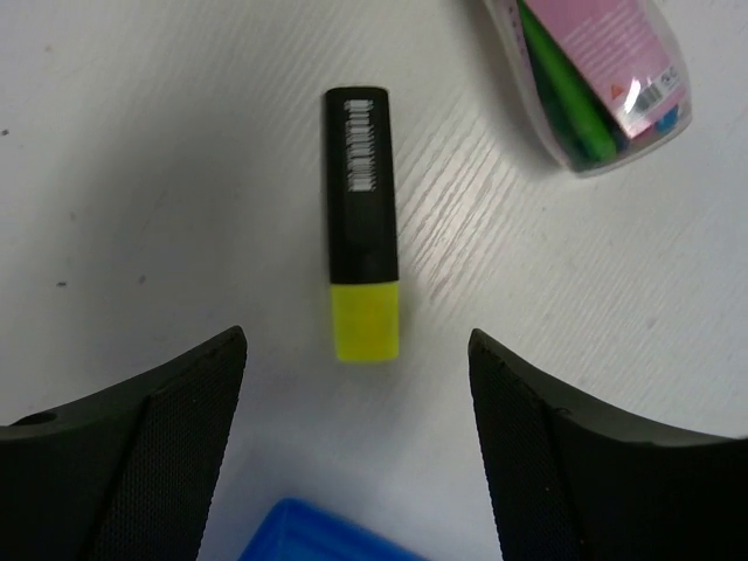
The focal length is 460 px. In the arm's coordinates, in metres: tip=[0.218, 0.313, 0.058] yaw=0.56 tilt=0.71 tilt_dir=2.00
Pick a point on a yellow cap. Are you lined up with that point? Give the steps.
Yellow cap: pixel (366, 323)
Where the gripper would land if lowered vertically: (349, 316)
Error right in the picture ≈ 0.006 m
Error up in the picture ≈ -0.003 m
Picture right, in the arm's axes = (cos(yaw), sin(yaw)) = (cos(0.56), sin(0.56)) = (0.847, 0.531)
Picture up, in the arm's axes = (-sin(yaw), cos(yaw)) = (-0.531, 0.847)
Move = error right × picture right + error up × picture up = 0.006 × (0.847, 0.531) + (-0.003) × (-0.531, 0.847) = (0.007, 0.001) m
Target = tip + move = (0.218, 0.313) + (0.007, 0.001) = (0.225, 0.314) m
Length of the move = √(0.007² + 0.001²) = 0.007 m
Lined up (within 0.02 m)? 0.007 < 0.02, so yes
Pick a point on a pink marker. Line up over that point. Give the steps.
Pink marker: pixel (596, 82)
Where the gripper would land if lowered vertically: (349, 316)
Error right in the picture ≈ 0.075 m
Error up in the picture ≈ 0.082 m
Picture right, in the arm's axes = (cos(yaw), sin(yaw)) = (cos(0.56), sin(0.56)) = (0.847, 0.531)
Picture up, in the arm's axes = (-sin(yaw), cos(yaw)) = (-0.531, 0.847)
Move = error right × picture right + error up × picture up = 0.075 × (0.847, 0.531) + 0.082 × (-0.531, 0.847) = (0.020, 0.109) m
Target = tip + move = (0.218, 0.313) + (0.020, 0.109) = (0.238, 0.422) m
Length of the move = √(0.020² + 0.109²) = 0.111 m
Lined up already (within 0.02 m)? 0.111 ≥ 0.02, so no
